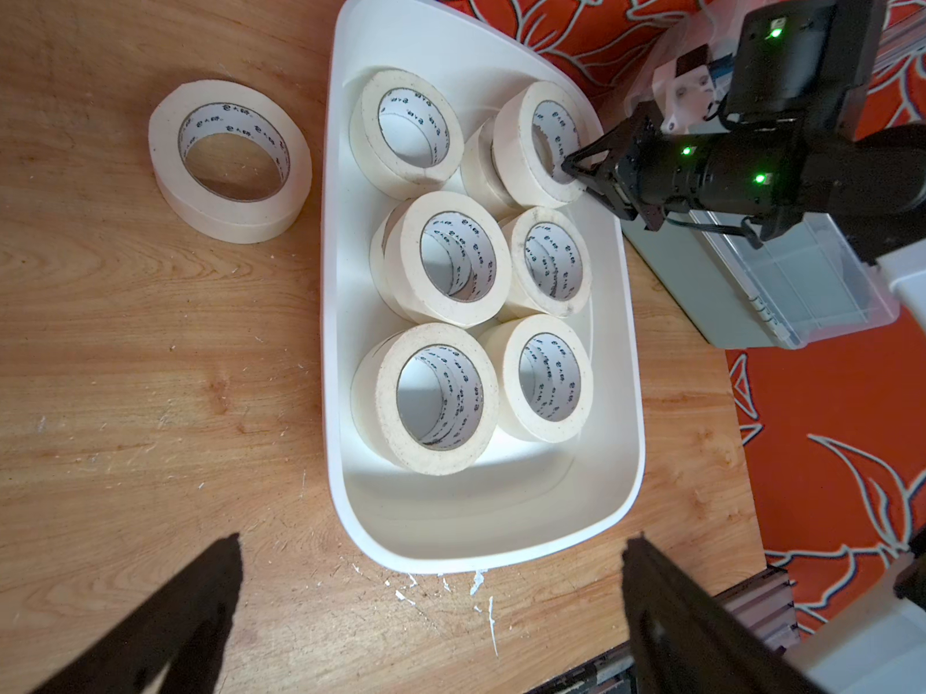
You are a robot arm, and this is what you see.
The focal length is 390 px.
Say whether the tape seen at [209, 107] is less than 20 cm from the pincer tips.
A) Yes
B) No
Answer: B
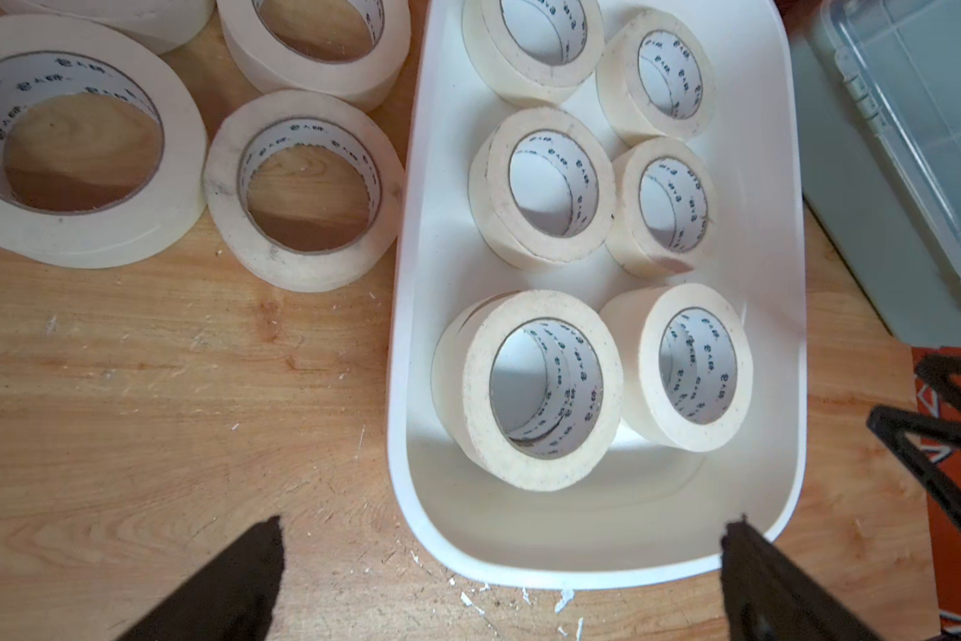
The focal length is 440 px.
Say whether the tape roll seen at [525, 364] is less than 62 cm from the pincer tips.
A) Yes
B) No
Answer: A
